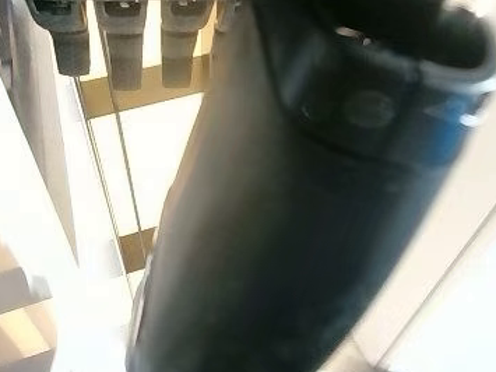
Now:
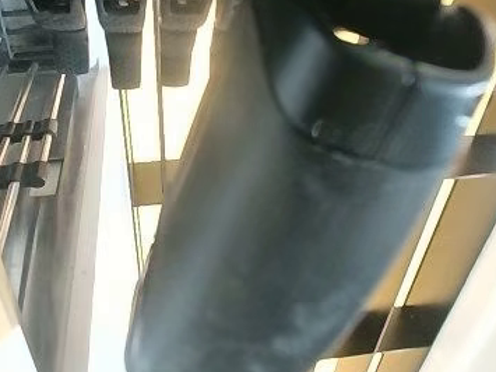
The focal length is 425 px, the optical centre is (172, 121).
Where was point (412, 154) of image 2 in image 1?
on the gripper
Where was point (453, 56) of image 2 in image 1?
on the gripper
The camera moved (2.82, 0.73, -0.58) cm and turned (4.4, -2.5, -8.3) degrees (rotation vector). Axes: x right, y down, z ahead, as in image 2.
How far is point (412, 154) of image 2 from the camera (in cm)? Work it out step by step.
Same point in image 1: it moves with the camera, so can't triangulate
Estimated depth: about 5.2 cm
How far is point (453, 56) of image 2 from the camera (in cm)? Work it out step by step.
Same point in image 1: it moves with the camera, so can't triangulate
Estimated depth: about 5.9 cm
